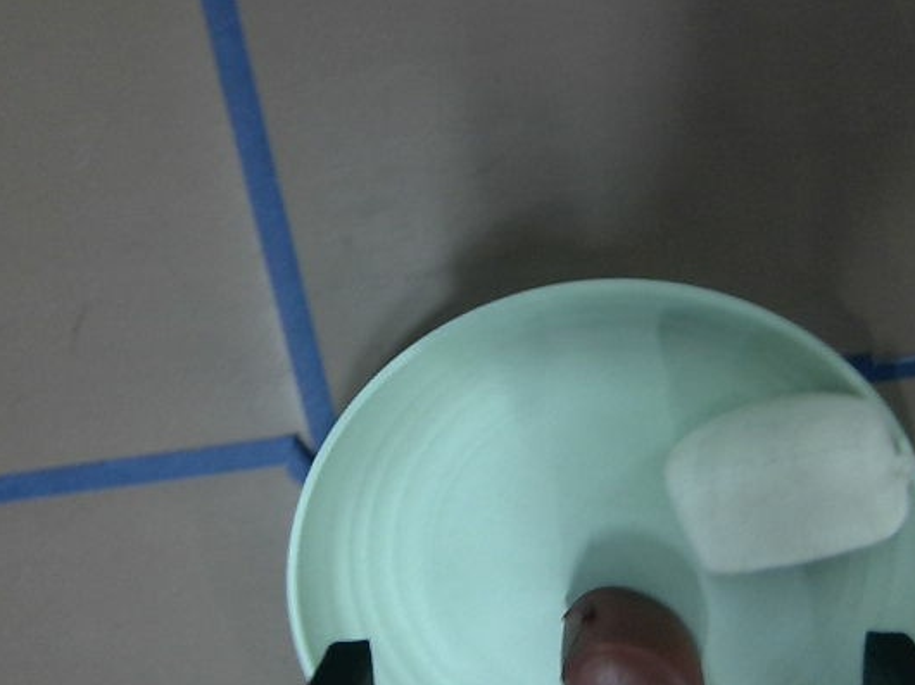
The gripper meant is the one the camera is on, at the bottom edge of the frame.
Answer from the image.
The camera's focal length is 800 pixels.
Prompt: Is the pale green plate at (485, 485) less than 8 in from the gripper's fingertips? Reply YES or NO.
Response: YES.

